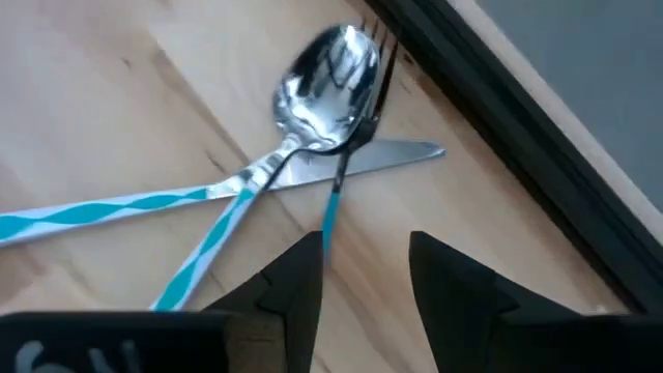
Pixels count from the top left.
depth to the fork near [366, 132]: 6 in.
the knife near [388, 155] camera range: 6 in.
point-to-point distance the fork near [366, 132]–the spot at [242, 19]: 3 in.
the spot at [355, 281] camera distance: 6 in.
